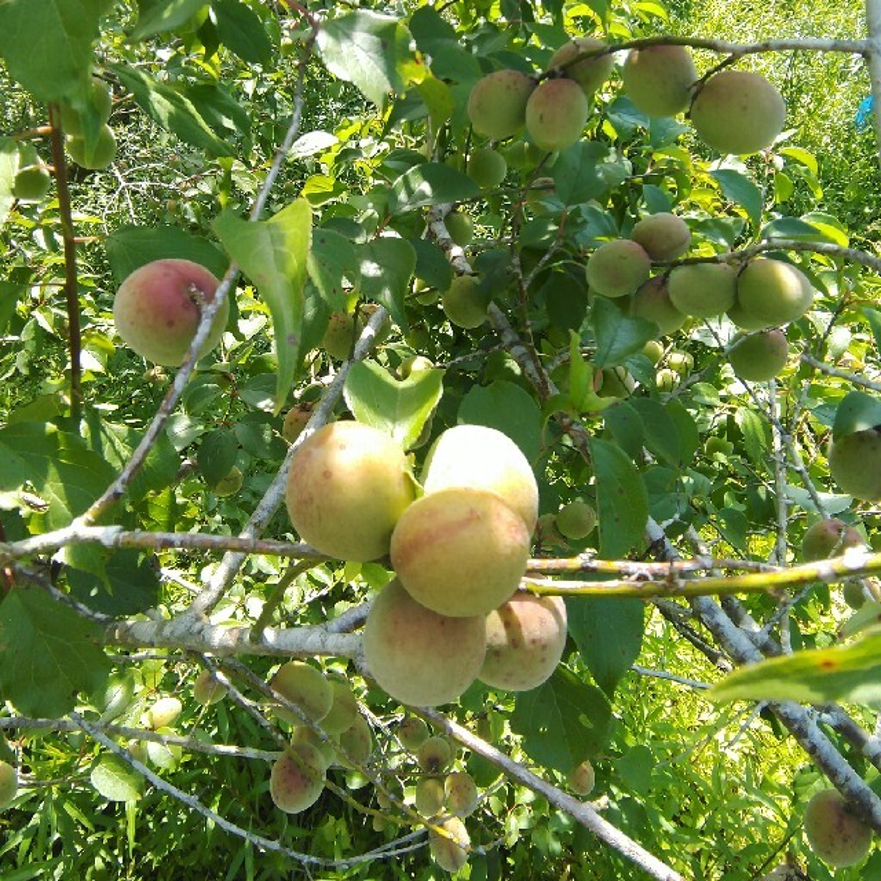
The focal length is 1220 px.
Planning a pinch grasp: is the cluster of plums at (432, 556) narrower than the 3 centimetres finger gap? no
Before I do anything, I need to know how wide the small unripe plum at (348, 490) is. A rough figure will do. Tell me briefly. Something like 3 centimetres.
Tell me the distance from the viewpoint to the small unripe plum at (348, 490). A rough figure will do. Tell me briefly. Roughly 31 centimetres from the viewpoint.
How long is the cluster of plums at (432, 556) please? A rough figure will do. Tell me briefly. Best guess, 8 centimetres.
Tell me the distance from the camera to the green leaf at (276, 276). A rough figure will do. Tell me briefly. I'd say 30 centimetres.
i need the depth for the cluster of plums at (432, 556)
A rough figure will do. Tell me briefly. Roughly 30 centimetres.
